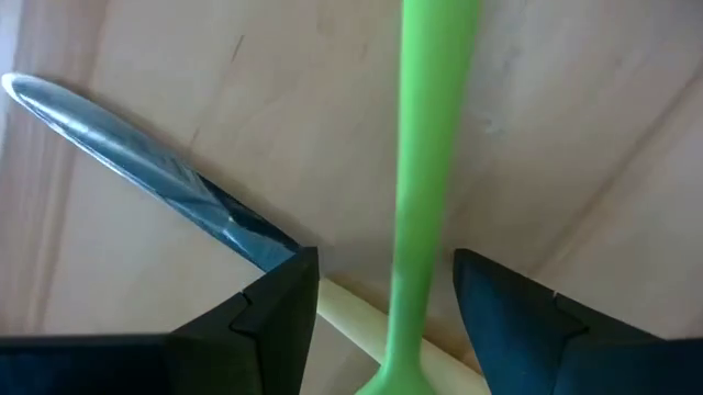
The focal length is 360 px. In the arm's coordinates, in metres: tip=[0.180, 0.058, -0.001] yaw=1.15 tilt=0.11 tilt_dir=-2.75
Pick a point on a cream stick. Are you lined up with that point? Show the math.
Cream stick: pixel (349, 311)
Where the gripper would land: (387, 262)
Offset right in the picture ~ -0.012 m
Offset up in the picture ~ -0.018 m
Picture right, in the arm's axes = (cos(yaw), sin(yaw)) = (cos(1.15), sin(1.15)) = (0.408, 0.913)
Picture up, in the arm's axes = (-sin(yaw), cos(yaw)) = (-0.913, 0.408)
Move = offset right * picture right + offset up * picture up = -0.012 * (0.408, 0.913) + (-0.018) * (-0.913, 0.408) = (0.012, -0.018) m
Target = tip + move = (0.180, 0.058) + (0.012, -0.018) = (0.192, 0.040) m
Distance to move = sqrt(0.012**2 + (-0.018)**2) = 0.022 m
Lined up (within 0.02 m)? 0.022 >= 0.02, so no
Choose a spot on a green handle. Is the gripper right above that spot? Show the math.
Green handle: pixel (431, 165)
Where the gripper would land: (387, 262)
Offset right in the picture ~ 0.012 m
Offset up in the picture ~ 0.030 m
Picture right, in the arm's axes = (cos(yaw), sin(yaw)) = (cos(1.15), sin(1.15)) = (0.408, 0.913)
Picture up, in the arm's axes = (-sin(yaw), cos(yaw)) = (-0.913, 0.408)
Move = offset right * picture right + offset up * picture up = 0.012 * (0.408, 0.913) + 0.030 * (-0.913, 0.408) = (-0.022, 0.023) m
Target = tip + move = (0.180, 0.058) + (-0.022, 0.023) = (0.158, 0.081) m
Distance to move = sqrt((-0.022)**2 + 0.023**2) = 0.032 m
Lined up (within 0.02 m)? 0.032 >= 0.02, so no
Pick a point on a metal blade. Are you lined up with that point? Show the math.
Metal blade: pixel (133, 155)
Where the gripper would land: (387, 262)
Offset right in the picture ~ -0.075 m
Offset up in the picture ~ 0.033 m
Picture right, in the arm's axes = (cos(yaw), sin(yaw)) = (cos(1.15), sin(1.15)) = (0.408, 0.913)
Picture up, in the arm's axes = (-sin(yaw), cos(yaw)) = (-0.913, 0.408)
Move = offset right * picture right + offset up * picture up = -0.075 * (0.408, 0.913) + 0.033 * (-0.913, 0.408) = (-0.061, -0.055) m
Target = tip + move = (0.180, 0.058) + (-0.061, -0.055) = (0.119, 0.003) m
Distance to move = sqrt((-0.061)**2 + (-0.055)**2) = 0.082 m
Lined up (within 0.02 m)? 0.082 >= 0.02, so no
